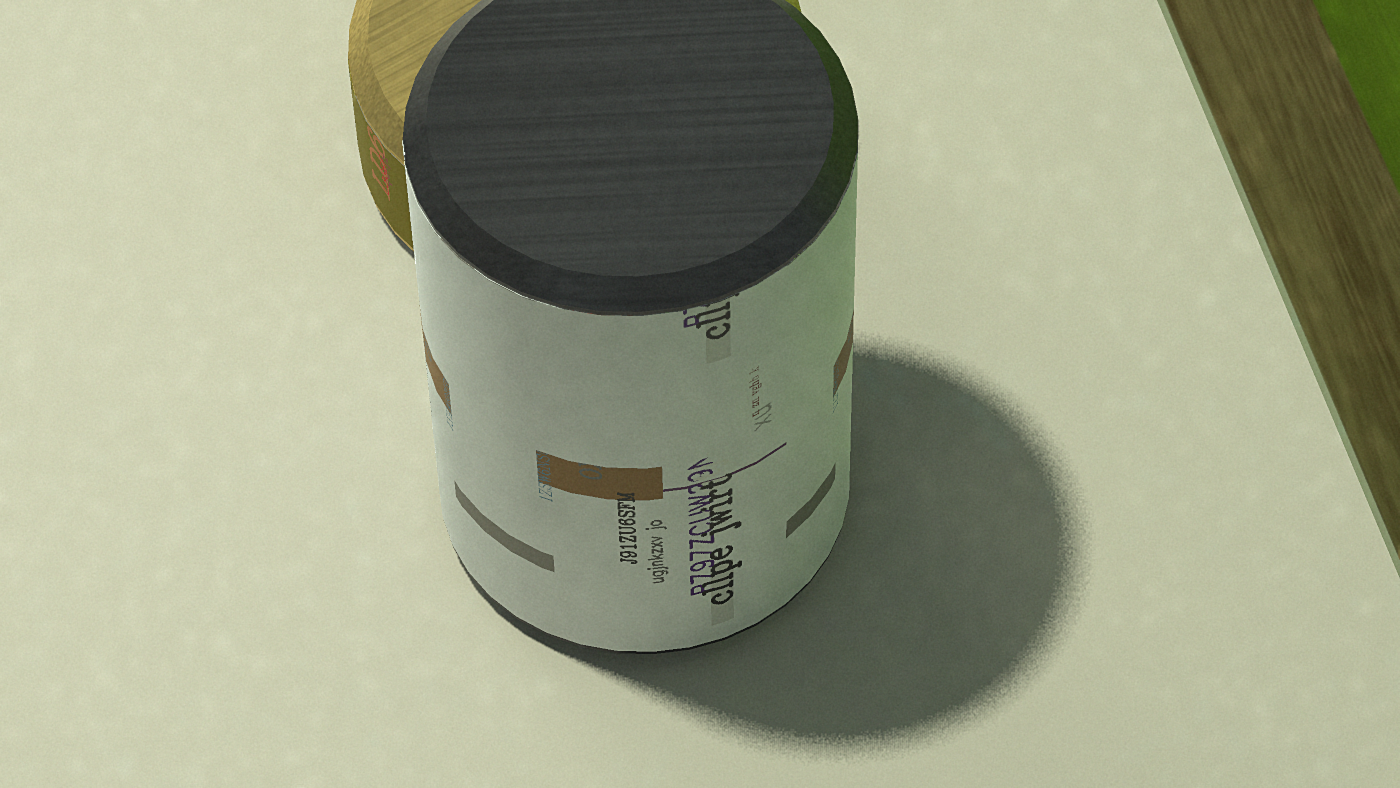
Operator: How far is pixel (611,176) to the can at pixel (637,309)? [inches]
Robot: 1.0
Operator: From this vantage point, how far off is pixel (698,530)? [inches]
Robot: 30.4
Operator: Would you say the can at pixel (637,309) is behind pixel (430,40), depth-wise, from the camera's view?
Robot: no
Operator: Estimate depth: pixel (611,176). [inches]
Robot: 28.7
